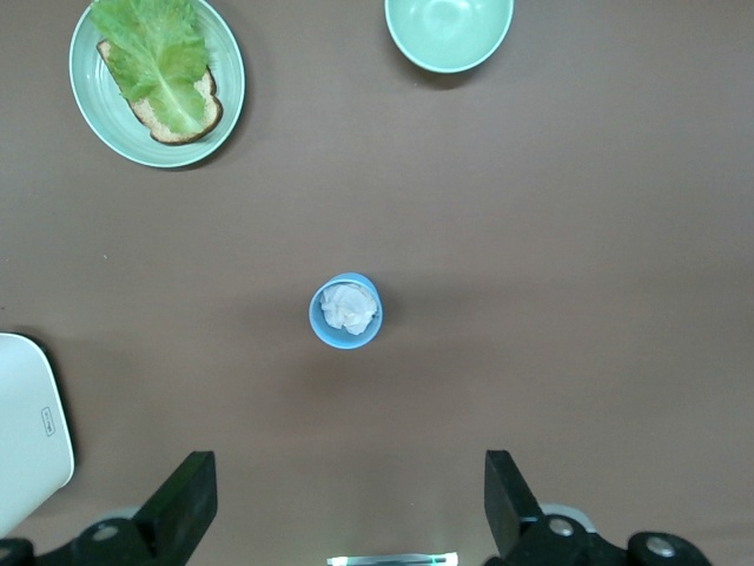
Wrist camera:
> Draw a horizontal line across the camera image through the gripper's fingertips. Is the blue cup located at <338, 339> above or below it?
above
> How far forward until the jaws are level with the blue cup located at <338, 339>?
roughly 14.4 inches
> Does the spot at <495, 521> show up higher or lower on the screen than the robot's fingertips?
lower
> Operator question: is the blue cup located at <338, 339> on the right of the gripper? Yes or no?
no
